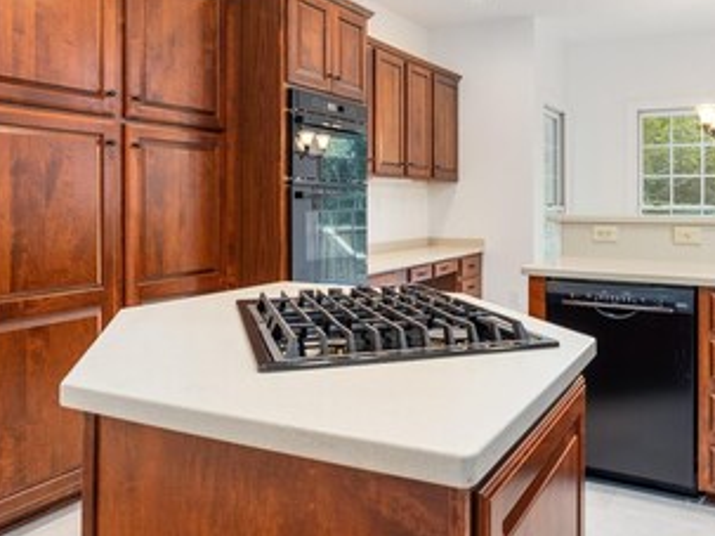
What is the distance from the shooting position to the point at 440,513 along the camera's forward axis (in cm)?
74

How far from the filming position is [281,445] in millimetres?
813

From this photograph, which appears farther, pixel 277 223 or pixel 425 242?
pixel 425 242

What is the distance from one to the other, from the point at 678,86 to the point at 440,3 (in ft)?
7.73

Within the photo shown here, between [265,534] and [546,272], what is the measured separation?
197 centimetres

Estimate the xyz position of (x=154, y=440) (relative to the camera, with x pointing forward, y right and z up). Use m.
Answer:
(0.99, -0.29, -0.24)

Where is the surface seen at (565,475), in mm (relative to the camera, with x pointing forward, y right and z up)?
(1076, 358, -348)

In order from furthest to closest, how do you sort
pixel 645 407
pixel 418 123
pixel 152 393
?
pixel 418 123, pixel 645 407, pixel 152 393

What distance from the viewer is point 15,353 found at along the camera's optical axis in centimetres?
232

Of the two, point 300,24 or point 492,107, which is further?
point 492,107

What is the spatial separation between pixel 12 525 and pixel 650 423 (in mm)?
2359

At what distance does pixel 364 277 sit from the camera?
11.0 ft

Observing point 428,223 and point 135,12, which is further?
point 428,223

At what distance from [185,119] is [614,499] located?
93.5 inches

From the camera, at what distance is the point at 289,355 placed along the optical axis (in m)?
1.10

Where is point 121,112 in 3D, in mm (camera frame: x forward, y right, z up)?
(2539, -902, 619)

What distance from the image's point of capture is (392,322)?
124 centimetres

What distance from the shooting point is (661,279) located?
2.33m

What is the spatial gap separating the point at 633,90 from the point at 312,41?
363 cm

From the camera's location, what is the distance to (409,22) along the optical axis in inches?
190

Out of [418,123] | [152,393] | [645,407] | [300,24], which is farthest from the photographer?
[418,123]

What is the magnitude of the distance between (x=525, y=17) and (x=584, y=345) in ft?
13.6

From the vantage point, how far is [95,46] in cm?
242
